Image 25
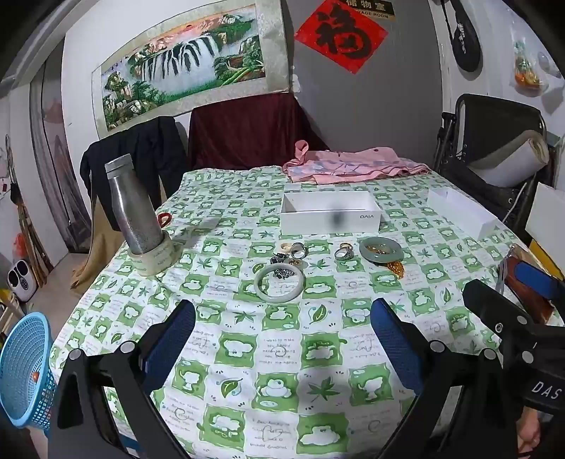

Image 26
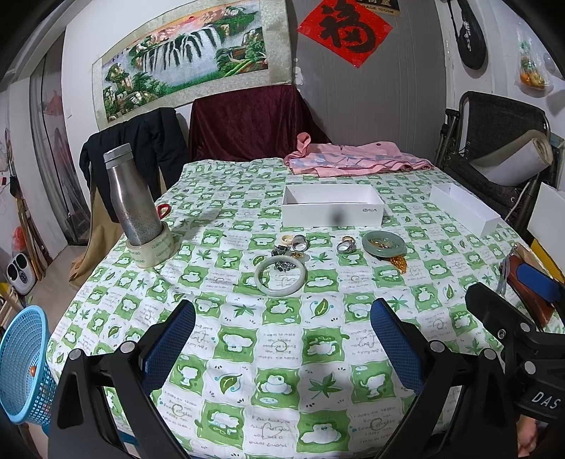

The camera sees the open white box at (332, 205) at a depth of 36.3cm.
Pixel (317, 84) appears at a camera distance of 77.5cm.
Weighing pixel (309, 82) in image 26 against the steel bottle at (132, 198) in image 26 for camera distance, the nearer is the steel bottle at (132, 198) in image 26.
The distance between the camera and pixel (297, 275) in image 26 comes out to 29.5cm.
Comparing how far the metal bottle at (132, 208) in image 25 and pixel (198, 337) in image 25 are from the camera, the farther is the metal bottle at (132, 208) in image 25.
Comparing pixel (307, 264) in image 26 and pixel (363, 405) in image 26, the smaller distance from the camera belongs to pixel (363, 405) in image 26.
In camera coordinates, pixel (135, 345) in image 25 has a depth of 6.4cm.
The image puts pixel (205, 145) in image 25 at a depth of 76.6cm.
